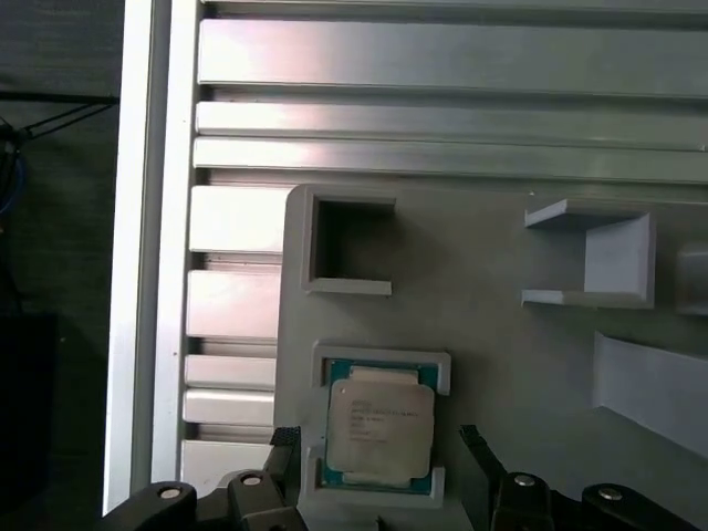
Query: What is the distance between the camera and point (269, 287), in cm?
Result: About 20.5 centimetres.
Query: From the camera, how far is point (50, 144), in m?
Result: The camera is 1.087 metres from point (50, 144).
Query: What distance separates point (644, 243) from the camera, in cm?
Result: About 15.6 centimetres.
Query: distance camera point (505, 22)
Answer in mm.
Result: Somewhere near 205 millimetres.
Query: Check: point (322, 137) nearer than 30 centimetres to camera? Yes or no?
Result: yes
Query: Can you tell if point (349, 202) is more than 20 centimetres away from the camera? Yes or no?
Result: no
